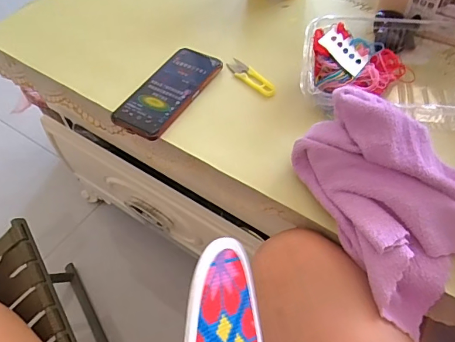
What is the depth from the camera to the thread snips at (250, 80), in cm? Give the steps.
Edge pixels: (227, 62), (274, 94)
Real size across the view ≈ 7.9 cm
Size in pixels = sqrt((274 - 227)^2 + (94 - 62)^2) = 57 px
Focal length ≈ 400 px
Depth = focal length * real size / size in pixels = 400 * 7.9 / 57 = 55.4 cm
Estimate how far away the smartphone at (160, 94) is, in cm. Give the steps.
Edge pixels: (128, 131), (205, 54)
Real size across the view ≈ 14.9 cm
Size in pixels = sqrt((205 - 128)^2 + (131 - 54)^2) = 109 px
Depth = focal length * real size / size in pixels = 400 * 14.9 / 109 = 54.7 cm
